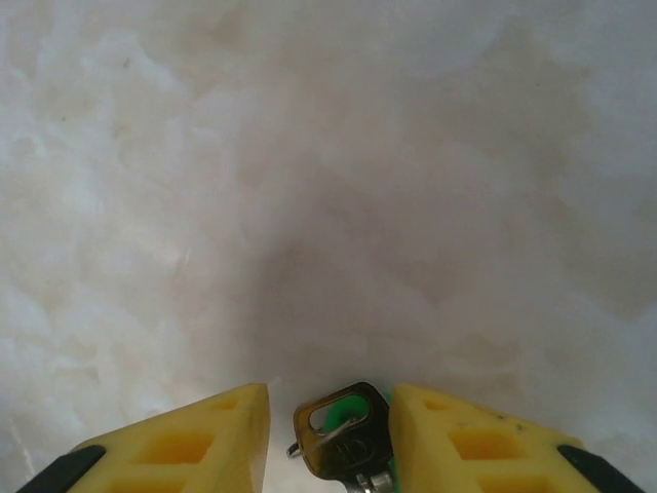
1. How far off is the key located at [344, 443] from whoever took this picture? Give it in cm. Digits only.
10
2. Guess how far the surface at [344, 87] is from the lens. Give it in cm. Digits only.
9
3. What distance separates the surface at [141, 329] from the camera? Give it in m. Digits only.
0.12
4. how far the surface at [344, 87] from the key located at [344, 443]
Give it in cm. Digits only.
8
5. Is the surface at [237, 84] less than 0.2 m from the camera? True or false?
true
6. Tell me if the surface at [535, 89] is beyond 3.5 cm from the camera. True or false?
true
